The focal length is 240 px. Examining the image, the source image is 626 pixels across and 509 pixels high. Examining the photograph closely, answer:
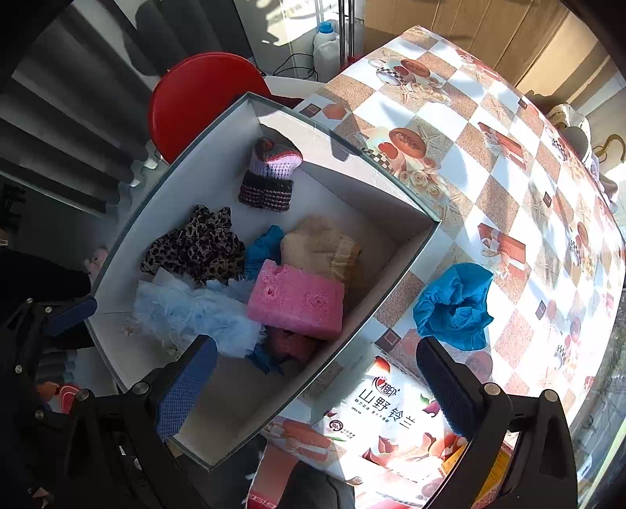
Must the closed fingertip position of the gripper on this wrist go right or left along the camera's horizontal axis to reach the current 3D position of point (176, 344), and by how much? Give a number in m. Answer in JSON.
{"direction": "left", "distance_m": 0.119}

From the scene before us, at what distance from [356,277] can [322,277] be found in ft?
0.155

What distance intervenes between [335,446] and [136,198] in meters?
1.234

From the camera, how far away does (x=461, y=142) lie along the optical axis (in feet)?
0.843

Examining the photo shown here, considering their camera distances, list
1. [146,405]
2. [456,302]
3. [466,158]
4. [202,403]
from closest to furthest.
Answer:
[146,405] < [456,302] < [202,403] < [466,158]

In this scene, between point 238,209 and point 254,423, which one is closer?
point 254,423

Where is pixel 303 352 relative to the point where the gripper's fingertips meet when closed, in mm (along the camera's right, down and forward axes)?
(-11, 33, 60)

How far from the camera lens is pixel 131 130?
2.179ft

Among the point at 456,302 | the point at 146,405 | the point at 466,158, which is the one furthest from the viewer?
the point at 466,158

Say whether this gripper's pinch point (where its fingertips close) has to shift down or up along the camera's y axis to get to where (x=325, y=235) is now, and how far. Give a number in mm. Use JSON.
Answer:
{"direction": "up", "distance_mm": 67}

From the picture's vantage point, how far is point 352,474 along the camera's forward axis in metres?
0.223

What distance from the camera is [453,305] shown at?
0.211 meters

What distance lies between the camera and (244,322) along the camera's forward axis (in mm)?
178

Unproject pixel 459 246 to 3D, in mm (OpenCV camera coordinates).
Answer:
(169, -25, 247)

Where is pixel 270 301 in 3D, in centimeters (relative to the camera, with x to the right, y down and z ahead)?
(-3.2, 2.4, 16.9)

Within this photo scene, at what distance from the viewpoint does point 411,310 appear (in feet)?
0.805

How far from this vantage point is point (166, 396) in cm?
6.2

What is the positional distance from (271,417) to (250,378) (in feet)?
0.341

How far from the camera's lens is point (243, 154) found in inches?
9.27

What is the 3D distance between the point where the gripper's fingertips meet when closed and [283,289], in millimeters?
58

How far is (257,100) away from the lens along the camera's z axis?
0.177 meters

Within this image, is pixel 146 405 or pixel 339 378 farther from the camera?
pixel 339 378

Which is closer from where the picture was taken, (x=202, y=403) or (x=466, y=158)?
(x=202, y=403)

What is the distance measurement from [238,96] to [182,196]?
443 mm

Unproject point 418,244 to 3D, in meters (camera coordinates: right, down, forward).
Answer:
(0.075, -0.017, 0.164)

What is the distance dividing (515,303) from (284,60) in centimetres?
113.5

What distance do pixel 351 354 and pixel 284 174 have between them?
7.72 inches
